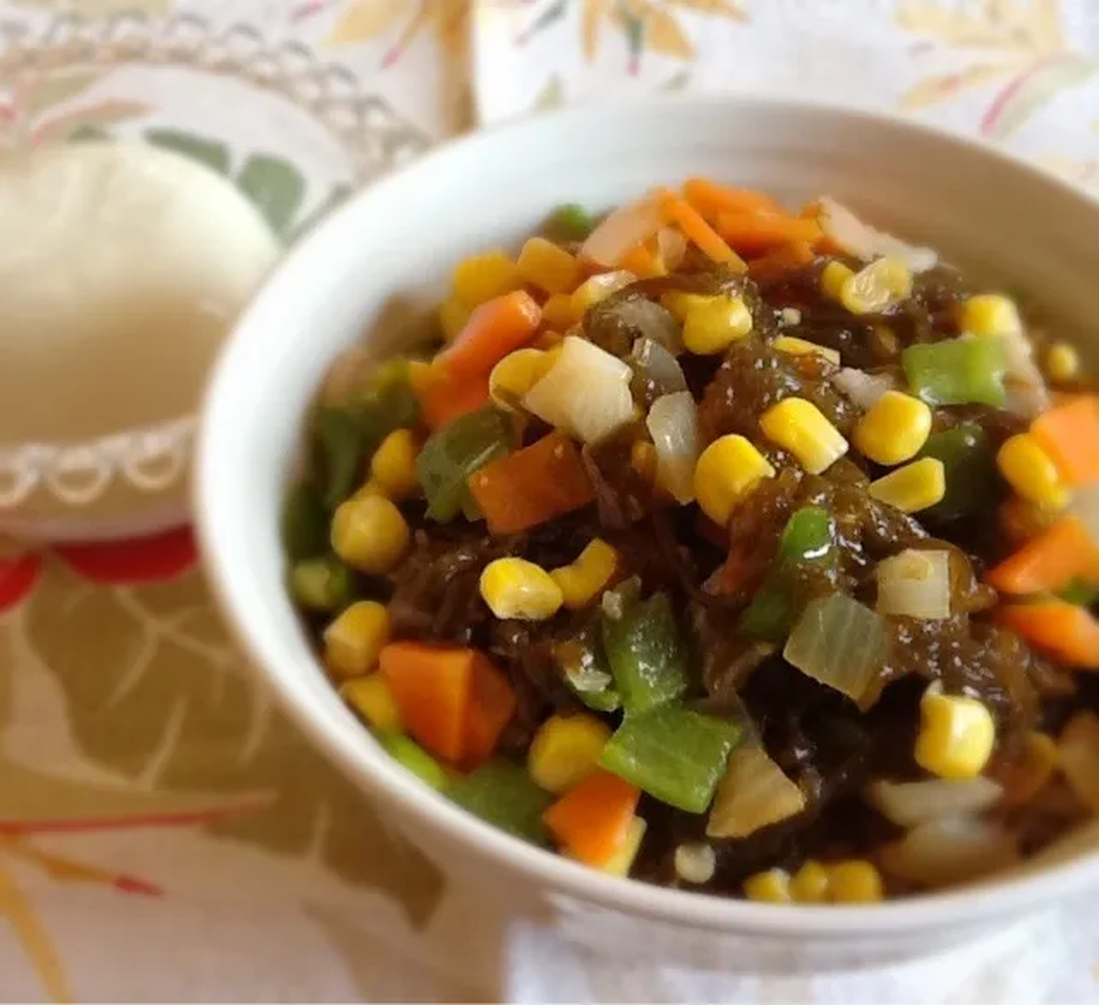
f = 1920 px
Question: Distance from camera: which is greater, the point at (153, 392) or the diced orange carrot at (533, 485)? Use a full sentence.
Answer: Between the diced orange carrot at (533, 485) and the point at (153, 392), the one that lies farther from the camera is the point at (153, 392).

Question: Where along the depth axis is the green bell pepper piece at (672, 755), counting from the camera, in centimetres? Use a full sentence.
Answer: The green bell pepper piece at (672, 755) appears at a camera distance of 19.8 cm.

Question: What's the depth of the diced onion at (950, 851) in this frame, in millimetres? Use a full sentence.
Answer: From where the picture was taken, the diced onion at (950, 851) is about 204 mm away.

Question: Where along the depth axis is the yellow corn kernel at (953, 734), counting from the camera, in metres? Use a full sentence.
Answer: Along the camera's viewing axis, the yellow corn kernel at (953, 734) is 0.196 m out.

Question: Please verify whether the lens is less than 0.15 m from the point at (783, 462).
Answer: no

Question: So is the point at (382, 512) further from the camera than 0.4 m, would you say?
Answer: no

